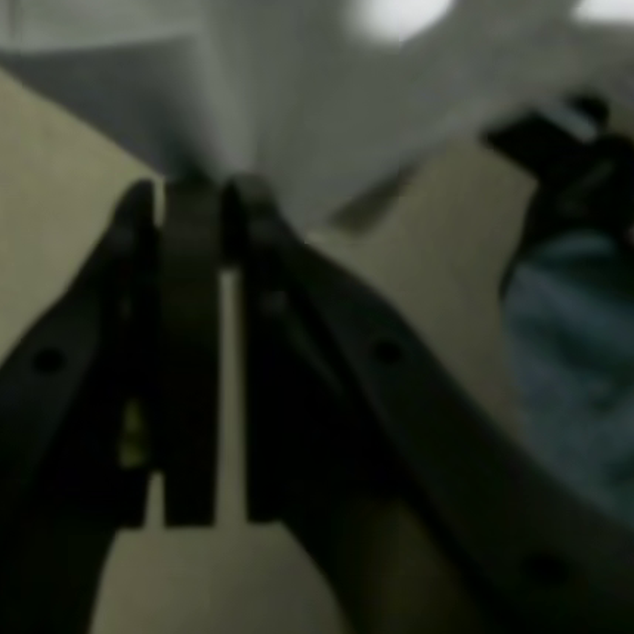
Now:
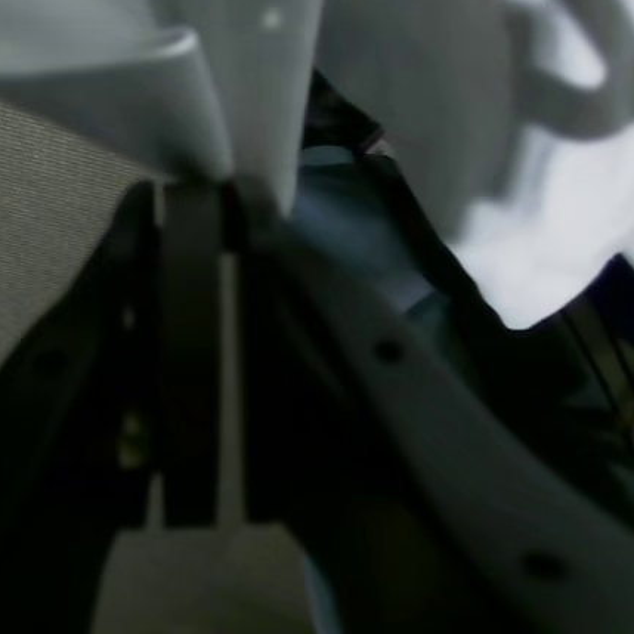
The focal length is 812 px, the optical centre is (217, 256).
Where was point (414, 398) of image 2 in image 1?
on the gripper
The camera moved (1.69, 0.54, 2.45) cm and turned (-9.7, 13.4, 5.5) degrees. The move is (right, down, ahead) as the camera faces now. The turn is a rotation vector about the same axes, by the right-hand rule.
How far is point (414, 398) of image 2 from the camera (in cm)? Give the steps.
Same point in image 1: it moves with the camera, so can't triangulate
Depth: about 7.5 cm
